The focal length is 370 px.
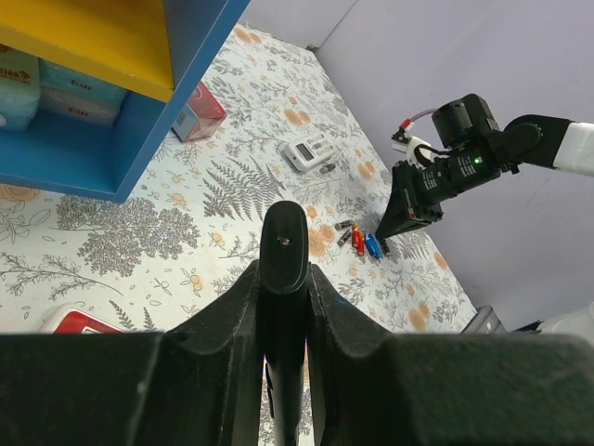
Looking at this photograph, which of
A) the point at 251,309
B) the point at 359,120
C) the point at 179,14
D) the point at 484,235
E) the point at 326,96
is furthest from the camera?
the point at 359,120

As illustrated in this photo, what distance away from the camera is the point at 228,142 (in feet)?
1.633

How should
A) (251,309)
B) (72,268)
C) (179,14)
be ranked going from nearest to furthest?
1. (251,309)
2. (179,14)
3. (72,268)

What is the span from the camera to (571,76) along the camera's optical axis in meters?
0.623

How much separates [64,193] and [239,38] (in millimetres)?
500

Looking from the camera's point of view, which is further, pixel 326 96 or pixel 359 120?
pixel 359 120

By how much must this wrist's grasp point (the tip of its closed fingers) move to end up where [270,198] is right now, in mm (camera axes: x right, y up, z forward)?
(-25, 56, 343)

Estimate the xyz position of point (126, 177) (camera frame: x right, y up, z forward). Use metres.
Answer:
(-0.143, 0.042, 0.317)

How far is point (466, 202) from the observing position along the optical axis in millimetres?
762

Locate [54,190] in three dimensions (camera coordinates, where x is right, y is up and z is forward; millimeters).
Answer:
(-201, 31, 307)

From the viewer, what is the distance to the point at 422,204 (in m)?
0.548

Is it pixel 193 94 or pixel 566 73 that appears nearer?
pixel 193 94

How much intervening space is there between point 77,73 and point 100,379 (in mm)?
345

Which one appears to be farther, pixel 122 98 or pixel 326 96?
pixel 326 96

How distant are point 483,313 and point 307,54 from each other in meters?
0.697

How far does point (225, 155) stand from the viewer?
0.479 m

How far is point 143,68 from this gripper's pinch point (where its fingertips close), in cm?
18.3

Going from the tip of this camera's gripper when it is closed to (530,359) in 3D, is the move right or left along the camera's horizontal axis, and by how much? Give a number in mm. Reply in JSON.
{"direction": "right", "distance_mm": 23}

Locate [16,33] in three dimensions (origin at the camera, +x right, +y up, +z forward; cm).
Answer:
(-14.9, 10.5, 19.6)

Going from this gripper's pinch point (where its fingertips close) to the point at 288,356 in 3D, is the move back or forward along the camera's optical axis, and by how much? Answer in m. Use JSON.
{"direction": "back", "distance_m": 0.038}

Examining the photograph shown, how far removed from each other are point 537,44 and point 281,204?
765mm

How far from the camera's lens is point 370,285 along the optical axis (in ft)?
1.762

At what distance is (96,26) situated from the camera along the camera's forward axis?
0.769 feet

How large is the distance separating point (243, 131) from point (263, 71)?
0.202 metres

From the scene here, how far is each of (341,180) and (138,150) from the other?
409 mm

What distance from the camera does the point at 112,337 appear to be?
3.4 centimetres

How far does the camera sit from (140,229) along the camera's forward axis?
1.126 feet
